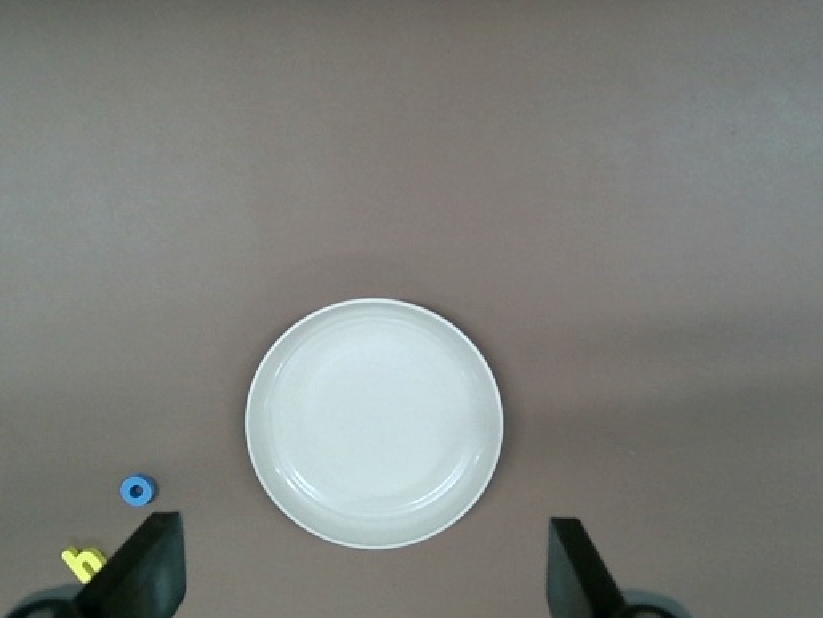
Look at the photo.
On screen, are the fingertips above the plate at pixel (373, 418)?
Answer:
No.
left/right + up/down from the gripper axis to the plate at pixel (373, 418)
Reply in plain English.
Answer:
To center the plate at pixel (373, 418) on the tool axis, the gripper moves 1.7 cm left and 6.9 cm down.
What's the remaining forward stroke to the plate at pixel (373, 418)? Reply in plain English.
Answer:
In the gripper's forward direction, the gap from the tips to the plate at pixel (373, 418) measures 32.7 cm.
